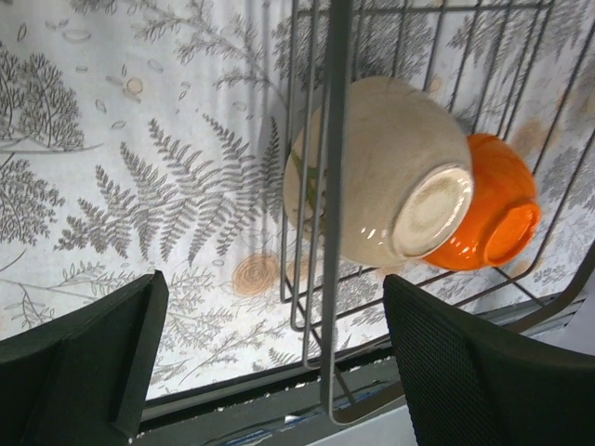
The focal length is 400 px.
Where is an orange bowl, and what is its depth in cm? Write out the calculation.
Position in the image: (494, 234)
Opposite edges: (470, 269), (514, 152)
Size in pixels = √((514 - 470)² + (269 - 152)²) = 125 px
Real size ≈ 9.4 cm
Distance = focal length · real size / size in pixels = 400 · 9.4 / 125 = 30.1 cm
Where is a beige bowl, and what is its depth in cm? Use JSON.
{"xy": [405, 163], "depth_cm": 19.9}
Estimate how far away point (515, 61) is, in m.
0.320
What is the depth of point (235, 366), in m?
0.350
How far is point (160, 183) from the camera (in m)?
0.231
